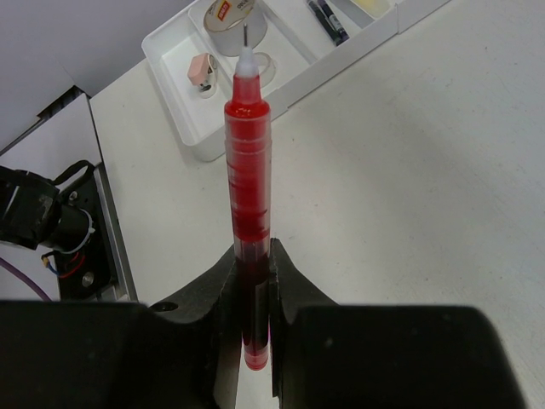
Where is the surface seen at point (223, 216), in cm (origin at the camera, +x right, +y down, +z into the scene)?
(-6.0, 0.8, 40.9)

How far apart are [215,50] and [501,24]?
1.238 feet

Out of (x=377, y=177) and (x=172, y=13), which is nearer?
(x=377, y=177)

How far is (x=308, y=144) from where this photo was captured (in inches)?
15.88

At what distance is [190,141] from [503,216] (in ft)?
1.180

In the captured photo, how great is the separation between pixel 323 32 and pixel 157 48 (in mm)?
283

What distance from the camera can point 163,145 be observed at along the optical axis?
49.4 cm

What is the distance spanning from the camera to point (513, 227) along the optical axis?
0.294 m

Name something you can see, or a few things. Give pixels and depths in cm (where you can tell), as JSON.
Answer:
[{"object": "small clear roll", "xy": [260, 63]}, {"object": "red pen", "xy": [246, 162], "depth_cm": 7.0}, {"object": "dark pen", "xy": [328, 20], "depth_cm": 44.8}, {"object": "tray", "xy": [183, 128], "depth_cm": 45.8}, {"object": "tape roll", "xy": [236, 20], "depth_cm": 48.2}, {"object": "pink eraser", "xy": [203, 70], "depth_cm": 47.0}]

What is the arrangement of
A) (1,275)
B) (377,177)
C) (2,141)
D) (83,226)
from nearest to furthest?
(377,177) < (83,226) < (1,275) < (2,141)

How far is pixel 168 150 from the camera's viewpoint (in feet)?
1.596

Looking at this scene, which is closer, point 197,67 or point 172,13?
point 197,67

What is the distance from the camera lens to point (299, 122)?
1.380 ft

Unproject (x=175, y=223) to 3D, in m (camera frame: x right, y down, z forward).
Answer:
(-0.125, 0.018, 0.431)

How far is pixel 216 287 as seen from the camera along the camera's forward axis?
90 millimetres

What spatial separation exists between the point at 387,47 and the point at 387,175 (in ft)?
0.587

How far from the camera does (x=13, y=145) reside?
0.653 m

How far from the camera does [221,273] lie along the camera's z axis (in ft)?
0.335
